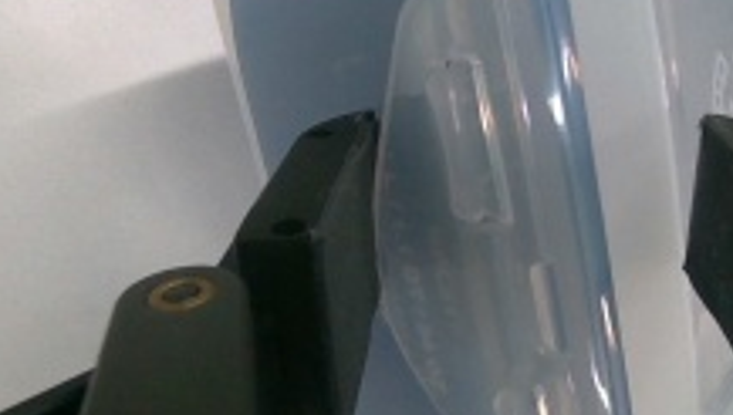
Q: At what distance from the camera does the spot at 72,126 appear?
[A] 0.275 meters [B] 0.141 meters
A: B
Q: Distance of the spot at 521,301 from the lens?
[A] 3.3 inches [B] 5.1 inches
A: A
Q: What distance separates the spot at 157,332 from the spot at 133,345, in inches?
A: 0.1 inches.
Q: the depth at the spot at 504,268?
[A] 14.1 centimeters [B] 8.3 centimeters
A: B
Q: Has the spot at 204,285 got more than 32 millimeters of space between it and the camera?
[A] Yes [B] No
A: A
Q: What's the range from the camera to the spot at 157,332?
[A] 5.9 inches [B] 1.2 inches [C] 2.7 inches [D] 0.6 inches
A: C
